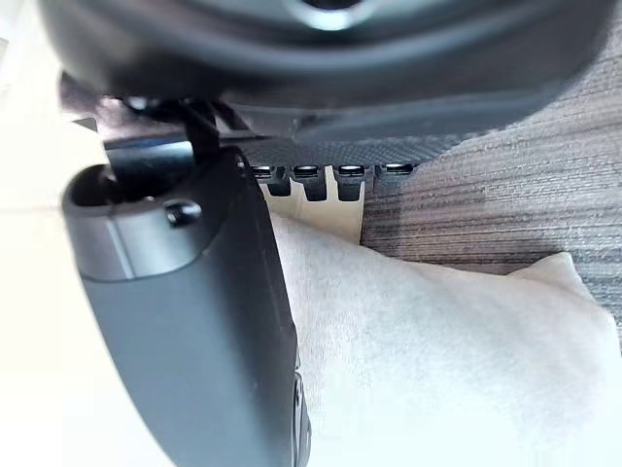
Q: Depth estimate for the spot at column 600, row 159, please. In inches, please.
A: 13.0 in
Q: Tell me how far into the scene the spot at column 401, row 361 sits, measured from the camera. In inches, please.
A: 5.7 in
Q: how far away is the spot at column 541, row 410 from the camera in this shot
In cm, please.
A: 15.6 cm
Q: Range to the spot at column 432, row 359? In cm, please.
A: 14.8 cm
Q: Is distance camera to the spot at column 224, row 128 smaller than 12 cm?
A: yep
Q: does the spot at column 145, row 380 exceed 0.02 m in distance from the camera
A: yep
